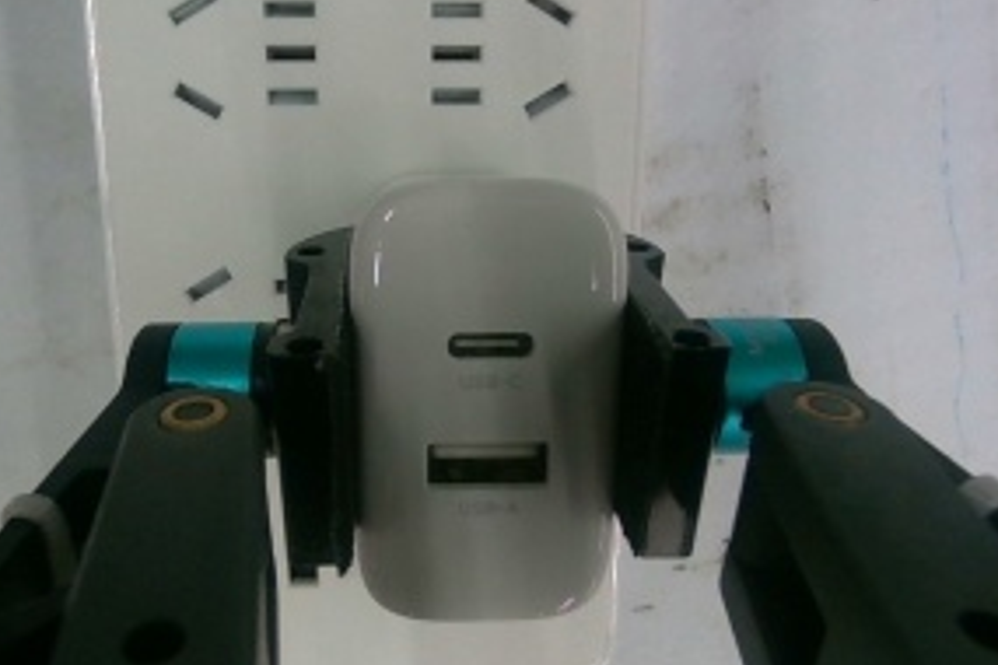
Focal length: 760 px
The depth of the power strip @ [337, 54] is 0.12m.
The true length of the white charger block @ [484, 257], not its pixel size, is 0.05m.
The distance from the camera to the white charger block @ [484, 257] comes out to 0.07m.
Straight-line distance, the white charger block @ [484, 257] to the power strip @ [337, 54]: 0.06m.
